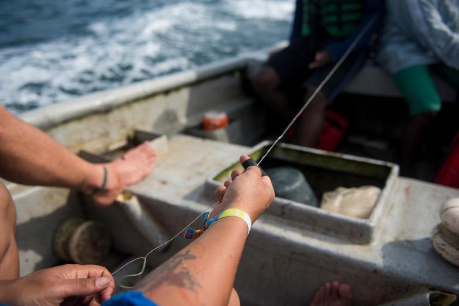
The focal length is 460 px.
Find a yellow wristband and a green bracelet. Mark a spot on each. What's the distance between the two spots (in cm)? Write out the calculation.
Yellow wristband: at (237, 214), depth ≈ 76.0 cm
Green bracelet: at (103, 183), depth ≈ 118.6 cm
Gap in the image plane ≈ 33.8 cm
Depth gap = 118.6 − 76.0 = 42.6 cm
Distance = √(gap in the image plane² + depth gap²) = √(33.8² + 42.6²) = 54.4 cm
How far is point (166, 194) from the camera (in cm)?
120.2
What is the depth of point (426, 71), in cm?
146.0
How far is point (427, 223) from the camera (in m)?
1.07
